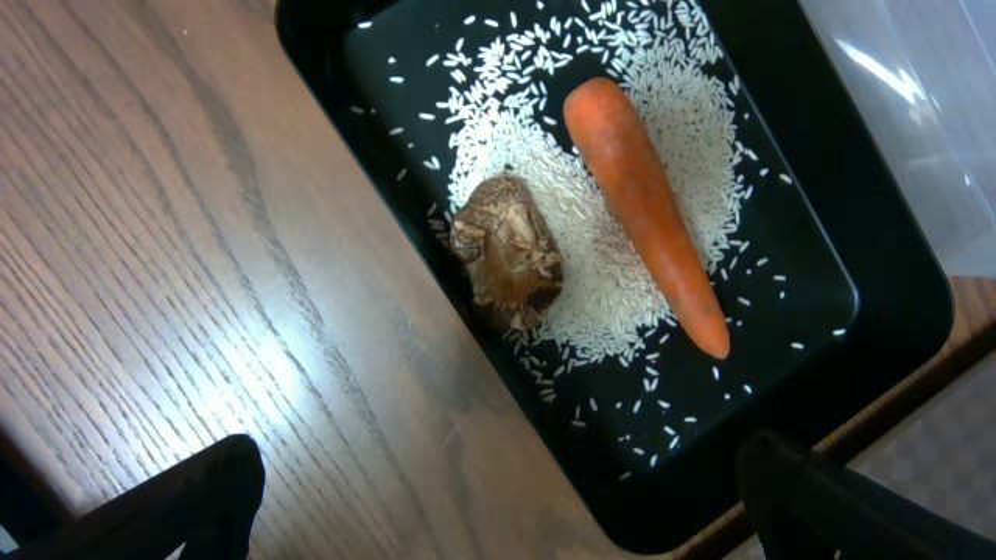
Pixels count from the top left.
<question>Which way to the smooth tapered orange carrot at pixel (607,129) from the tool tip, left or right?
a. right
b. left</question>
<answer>a</answer>
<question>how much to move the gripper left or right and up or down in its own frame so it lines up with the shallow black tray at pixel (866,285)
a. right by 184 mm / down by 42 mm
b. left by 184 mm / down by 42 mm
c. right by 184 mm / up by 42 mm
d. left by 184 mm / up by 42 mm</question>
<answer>a</answer>
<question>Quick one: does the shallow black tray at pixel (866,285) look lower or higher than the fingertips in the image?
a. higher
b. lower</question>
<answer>a</answer>
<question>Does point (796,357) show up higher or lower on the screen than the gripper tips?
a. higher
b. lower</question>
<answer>a</answer>
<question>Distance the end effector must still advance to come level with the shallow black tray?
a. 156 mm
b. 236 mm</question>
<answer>a</answer>
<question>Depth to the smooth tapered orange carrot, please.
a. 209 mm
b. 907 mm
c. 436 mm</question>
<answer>a</answer>
